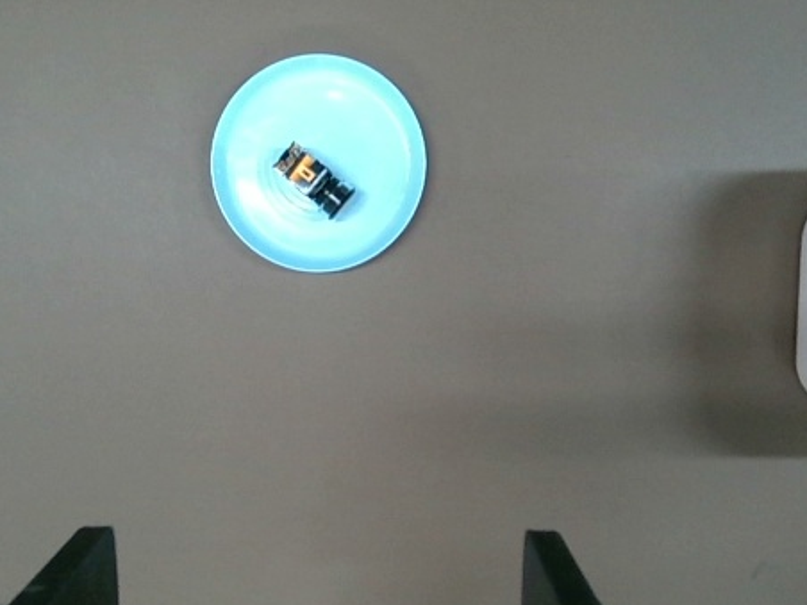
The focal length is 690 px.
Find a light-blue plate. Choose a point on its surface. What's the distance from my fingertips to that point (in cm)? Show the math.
Where the fingertips would meet: at (319, 568), depth ~ 16.4 cm
Light-blue plate: at (331, 104), depth ~ 60.7 cm
Forward = object depth - fingertip depth = 60.7 - 16.4 = 44.3 cm
Right of the fingertips ~ -1.7 cm
Down from the fingertips ~ -24.1 cm
Straight-line distance = sqrt(forward**2 + right**2 + down**2) = sqrt(44.3**2 + (-1.7)**2 + (-24.1)**2) = 50.5 cm
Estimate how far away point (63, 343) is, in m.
0.632
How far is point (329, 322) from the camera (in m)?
0.626
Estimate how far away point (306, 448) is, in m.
0.636
